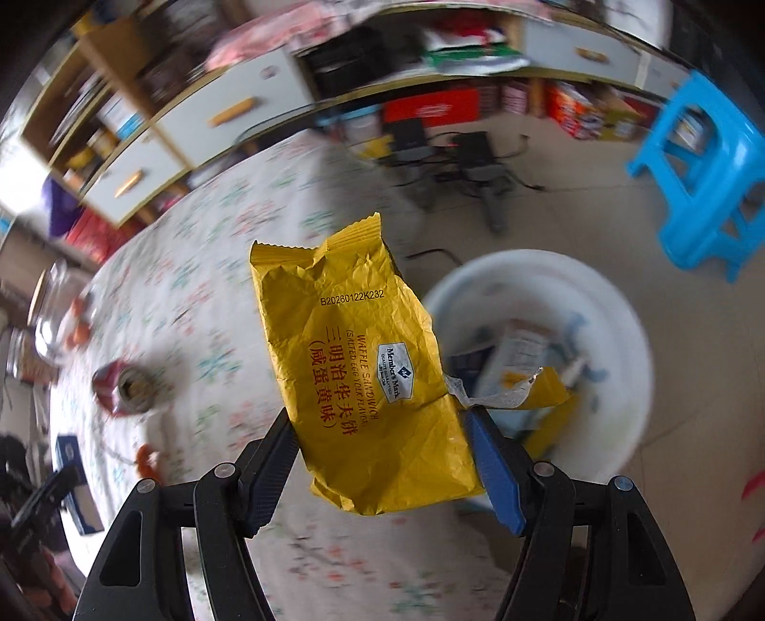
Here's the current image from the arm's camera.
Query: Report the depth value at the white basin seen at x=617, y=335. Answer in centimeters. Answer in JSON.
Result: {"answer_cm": 18.0}
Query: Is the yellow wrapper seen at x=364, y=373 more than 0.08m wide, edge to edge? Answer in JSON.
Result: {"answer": false}
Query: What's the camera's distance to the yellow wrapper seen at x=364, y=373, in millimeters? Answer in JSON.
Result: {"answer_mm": 104}
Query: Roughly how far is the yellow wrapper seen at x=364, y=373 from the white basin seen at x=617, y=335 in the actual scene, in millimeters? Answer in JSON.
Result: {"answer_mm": 207}
